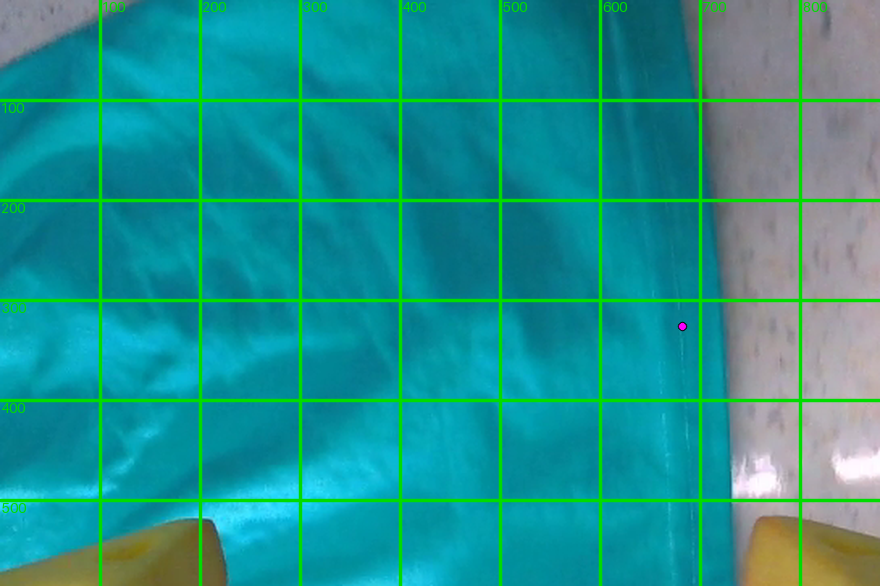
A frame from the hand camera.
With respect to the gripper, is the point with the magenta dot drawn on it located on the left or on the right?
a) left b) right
b
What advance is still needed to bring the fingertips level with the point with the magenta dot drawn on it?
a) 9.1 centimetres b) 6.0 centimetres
a
